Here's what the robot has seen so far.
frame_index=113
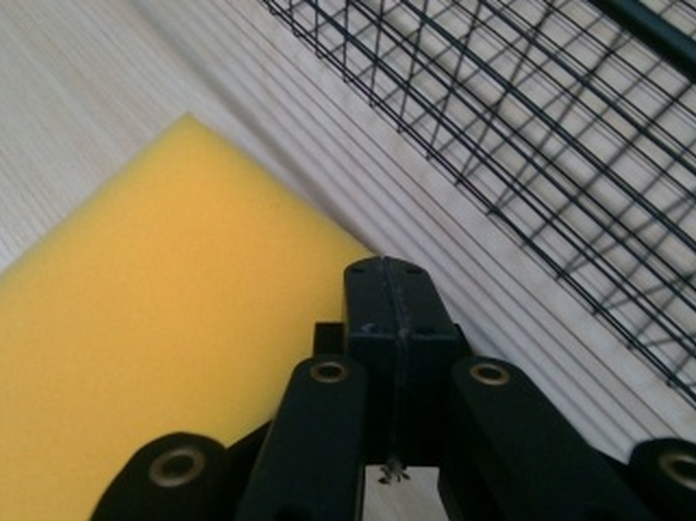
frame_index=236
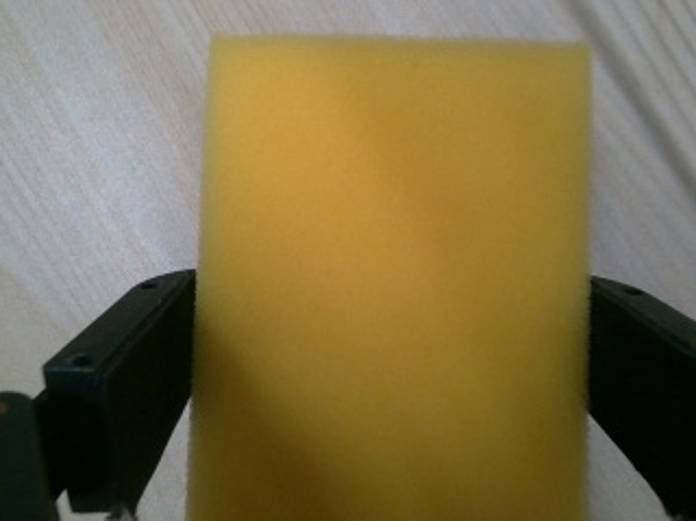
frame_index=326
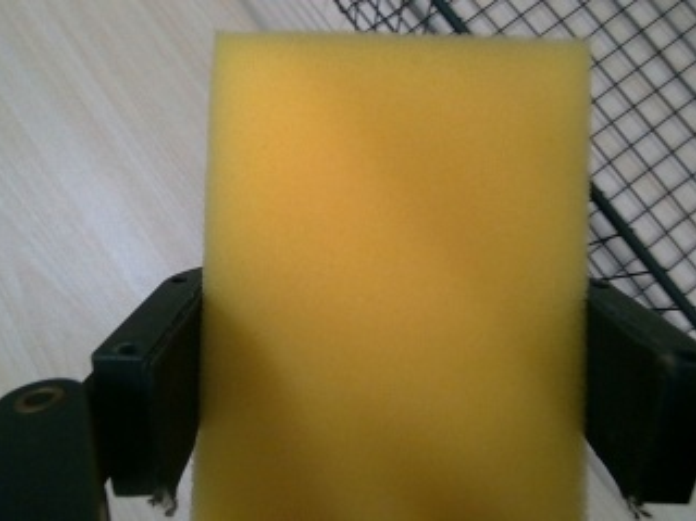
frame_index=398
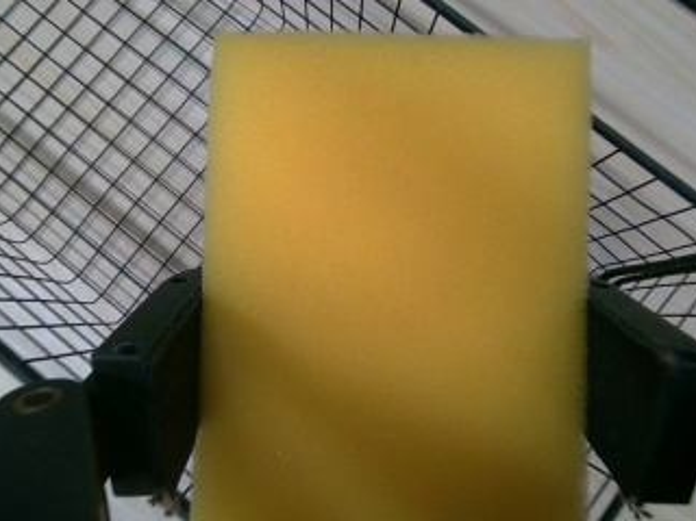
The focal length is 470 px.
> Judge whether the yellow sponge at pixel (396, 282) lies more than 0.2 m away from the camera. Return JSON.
{"result": false}
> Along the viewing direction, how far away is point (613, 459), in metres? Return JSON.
{"result_m": 0.077}
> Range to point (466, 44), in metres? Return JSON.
{"result_m": 0.080}
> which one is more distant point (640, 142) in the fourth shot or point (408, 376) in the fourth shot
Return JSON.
{"result": "point (640, 142) in the fourth shot"}
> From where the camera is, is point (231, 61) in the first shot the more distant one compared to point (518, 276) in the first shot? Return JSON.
{"result": true}
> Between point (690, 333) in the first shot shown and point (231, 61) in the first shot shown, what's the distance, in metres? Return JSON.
{"result_m": 0.167}
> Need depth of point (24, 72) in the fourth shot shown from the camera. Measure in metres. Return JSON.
{"result_m": 0.202}
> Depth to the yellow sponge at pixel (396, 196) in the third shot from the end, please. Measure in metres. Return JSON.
{"result_m": 0.081}
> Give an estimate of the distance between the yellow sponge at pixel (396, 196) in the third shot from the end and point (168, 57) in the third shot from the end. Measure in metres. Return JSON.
{"result_m": 0.074}
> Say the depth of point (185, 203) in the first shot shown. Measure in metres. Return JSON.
{"result_m": 0.133}
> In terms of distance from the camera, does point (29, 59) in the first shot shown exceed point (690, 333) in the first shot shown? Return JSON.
{"result": true}
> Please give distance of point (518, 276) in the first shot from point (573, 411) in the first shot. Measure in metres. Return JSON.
{"result_m": 0.039}
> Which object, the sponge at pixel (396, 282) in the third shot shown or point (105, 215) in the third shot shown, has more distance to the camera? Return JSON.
{"result": "point (105, 215) in the third shot shown"}
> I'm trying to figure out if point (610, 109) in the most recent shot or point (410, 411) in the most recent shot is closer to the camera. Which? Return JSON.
{"result": "point (410, 411) in the most recent shot"}
